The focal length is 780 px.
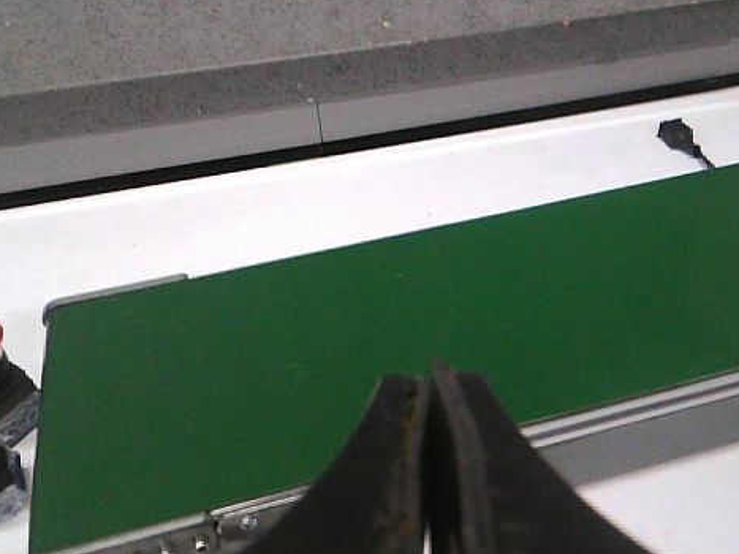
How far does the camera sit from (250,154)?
64.2 cm

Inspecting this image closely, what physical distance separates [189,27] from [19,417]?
32.1 cm

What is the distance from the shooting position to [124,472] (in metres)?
0.376

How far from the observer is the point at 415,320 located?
0.431m

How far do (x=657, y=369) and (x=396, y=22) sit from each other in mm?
354

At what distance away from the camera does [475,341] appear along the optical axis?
419 millimetres

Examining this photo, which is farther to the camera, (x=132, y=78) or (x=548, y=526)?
(x=132, y=78)

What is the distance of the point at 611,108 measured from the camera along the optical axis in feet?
2.226

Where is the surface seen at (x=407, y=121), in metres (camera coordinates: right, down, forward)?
(0.032, -0.131, 0.649)

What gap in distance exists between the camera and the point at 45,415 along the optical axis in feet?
1.321

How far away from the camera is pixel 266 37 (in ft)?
1.991

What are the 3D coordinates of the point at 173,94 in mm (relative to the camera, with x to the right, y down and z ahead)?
(-144, -135, 586)

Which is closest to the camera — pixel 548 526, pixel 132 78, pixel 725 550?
pixel 548 526

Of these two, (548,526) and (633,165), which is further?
(633,165)

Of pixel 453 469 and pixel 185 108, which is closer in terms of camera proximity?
pixel 453 469

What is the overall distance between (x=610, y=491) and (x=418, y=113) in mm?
347

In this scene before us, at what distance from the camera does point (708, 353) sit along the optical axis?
1.321 feet

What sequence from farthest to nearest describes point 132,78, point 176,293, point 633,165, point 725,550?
point 633,165, point 132,78, point 176,293, point 725,550

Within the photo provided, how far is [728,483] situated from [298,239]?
1.078ft

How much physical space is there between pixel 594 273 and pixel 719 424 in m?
0.107

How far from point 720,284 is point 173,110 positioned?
0.404 meters

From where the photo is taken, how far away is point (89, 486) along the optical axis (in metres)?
0.373

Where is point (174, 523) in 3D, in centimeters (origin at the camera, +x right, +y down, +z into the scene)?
(-8.5, 10.8, 35.7)
